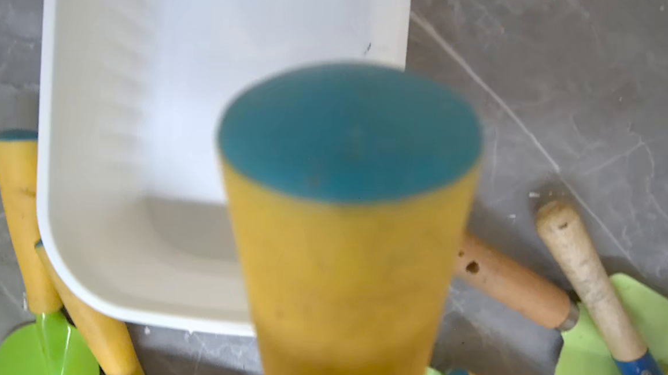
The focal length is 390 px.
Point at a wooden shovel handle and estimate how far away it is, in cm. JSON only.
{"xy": [562, 230], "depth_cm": 20.6}
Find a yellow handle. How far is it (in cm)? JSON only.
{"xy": [11, 144], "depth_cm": 21.1}
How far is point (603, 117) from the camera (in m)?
0.229
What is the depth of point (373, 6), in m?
0.227
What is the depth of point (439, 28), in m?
0.231
